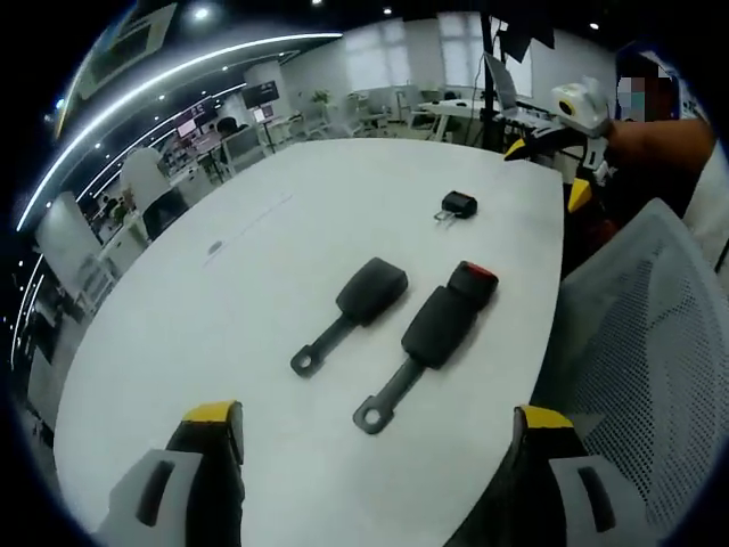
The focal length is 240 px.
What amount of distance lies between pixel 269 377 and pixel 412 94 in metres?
3.21

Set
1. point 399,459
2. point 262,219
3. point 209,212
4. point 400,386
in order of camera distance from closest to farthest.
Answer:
point 399,459 → point 400,386 → point 262,219 → point 209,212

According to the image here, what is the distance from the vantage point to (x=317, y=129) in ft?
8.50

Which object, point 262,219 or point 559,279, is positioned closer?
point 559,279

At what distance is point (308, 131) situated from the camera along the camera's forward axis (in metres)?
2.56

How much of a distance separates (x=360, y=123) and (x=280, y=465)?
3.43 metres

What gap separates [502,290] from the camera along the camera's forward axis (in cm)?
25.7

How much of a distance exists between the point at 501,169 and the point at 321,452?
633 mm

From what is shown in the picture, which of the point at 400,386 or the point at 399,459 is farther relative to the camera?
the point at 400,386

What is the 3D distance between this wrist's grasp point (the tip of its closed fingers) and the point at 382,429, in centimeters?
8.9

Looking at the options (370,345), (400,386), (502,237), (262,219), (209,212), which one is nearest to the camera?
(400,386)

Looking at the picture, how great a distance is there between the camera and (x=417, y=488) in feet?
0.47

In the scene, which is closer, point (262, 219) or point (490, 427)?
point (490, 427)

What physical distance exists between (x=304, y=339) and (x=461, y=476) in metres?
0.21

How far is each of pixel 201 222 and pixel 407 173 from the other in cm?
55.5

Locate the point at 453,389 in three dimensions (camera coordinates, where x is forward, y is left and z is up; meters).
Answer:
(0.197, -0.071, -0.090)

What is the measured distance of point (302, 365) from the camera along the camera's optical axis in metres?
0.23

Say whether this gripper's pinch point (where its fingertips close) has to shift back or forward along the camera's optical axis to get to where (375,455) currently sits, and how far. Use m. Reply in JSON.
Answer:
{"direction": "forward", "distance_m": 0.051}

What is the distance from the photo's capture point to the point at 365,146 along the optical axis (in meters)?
0.68

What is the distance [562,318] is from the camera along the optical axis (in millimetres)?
241

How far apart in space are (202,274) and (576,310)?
0.58m

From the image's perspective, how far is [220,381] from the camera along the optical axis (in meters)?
0.22

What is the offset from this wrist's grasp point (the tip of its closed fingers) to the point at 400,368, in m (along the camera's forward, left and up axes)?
(0.101, -0.020, -0.016)

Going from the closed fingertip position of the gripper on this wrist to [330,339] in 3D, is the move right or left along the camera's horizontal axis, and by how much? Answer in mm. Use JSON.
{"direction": "left", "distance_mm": 50}

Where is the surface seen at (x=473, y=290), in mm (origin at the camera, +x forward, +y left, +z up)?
(234, -101, -1)

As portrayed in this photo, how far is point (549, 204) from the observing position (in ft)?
1.19

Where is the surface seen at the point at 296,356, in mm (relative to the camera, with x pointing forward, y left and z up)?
(233, 81, -69)
